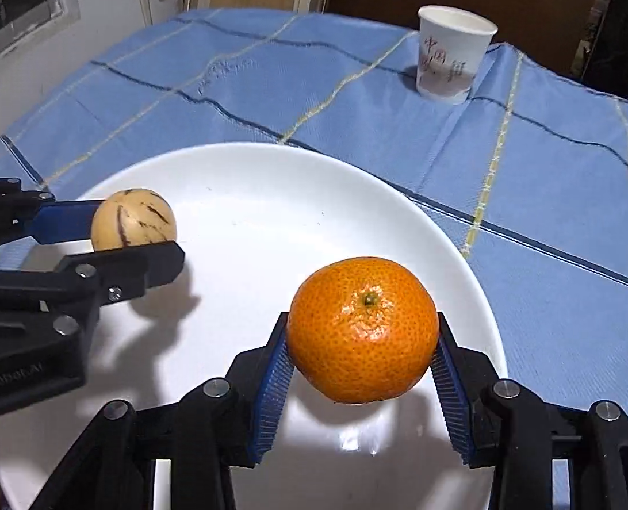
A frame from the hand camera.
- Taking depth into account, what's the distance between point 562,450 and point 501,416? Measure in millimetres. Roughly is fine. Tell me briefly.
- From point 562,450 to point 501,416 it is 19 millimetres.
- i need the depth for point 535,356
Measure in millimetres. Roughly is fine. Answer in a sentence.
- In this image, the depth of point 535,356 is roughly 160 millimetres.
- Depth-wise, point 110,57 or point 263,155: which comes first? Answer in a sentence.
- Between point 110,57 and point 263,155, the one more in the foreground is point 263,155.
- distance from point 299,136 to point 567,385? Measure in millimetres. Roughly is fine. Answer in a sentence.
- A string stretched from point 299,136 to point 567,385 would measure 254 millimetres.
